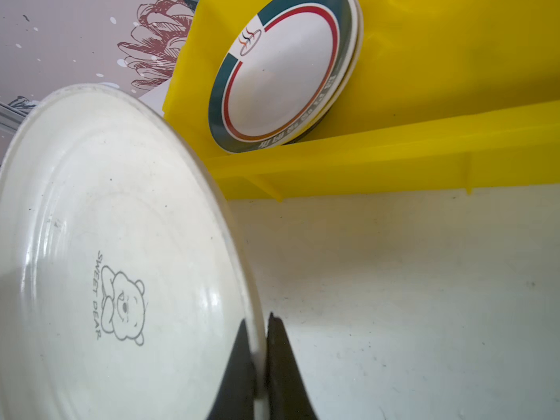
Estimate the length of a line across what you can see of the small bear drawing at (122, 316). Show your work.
True size: about 3.3 cm
Edges: (122, 340), (123, 273)
Size in the image = sqrt((123 - 122)^2 + (340 - 273)^2) = 67 px
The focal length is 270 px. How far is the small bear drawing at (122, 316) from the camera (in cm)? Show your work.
Distance from the camera = focal length * true size / size in the image = 270 * 3.3 / 67 = 13.3 cm
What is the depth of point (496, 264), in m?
0.173
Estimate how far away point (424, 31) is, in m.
0.256
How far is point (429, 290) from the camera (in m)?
0.188
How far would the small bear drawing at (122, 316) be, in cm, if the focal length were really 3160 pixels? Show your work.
Distance from the camera = focal length * true size / size in the image = 3160 * 3.3 / 67 = 155.6 cm
